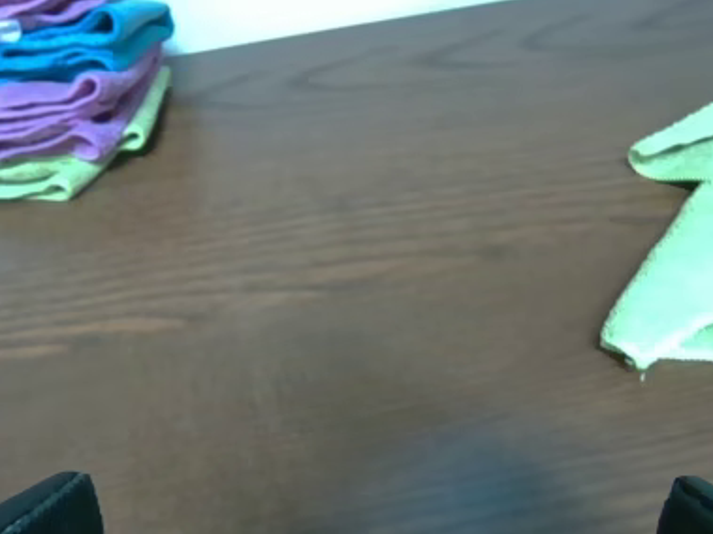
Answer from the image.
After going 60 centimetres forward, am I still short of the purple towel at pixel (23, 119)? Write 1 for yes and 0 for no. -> 0
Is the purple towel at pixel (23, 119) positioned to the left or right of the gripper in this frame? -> For the purple towel at pixel (23, 119), it's left.
